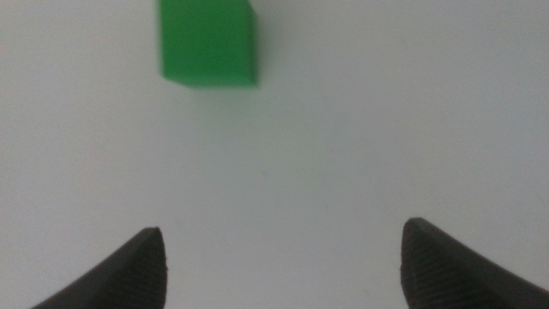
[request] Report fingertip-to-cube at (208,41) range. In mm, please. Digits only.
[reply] 133
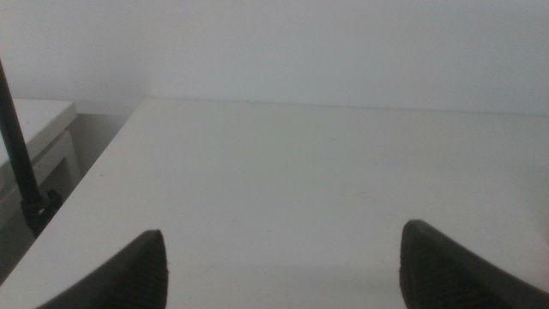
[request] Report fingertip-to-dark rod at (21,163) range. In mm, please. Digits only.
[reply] 408
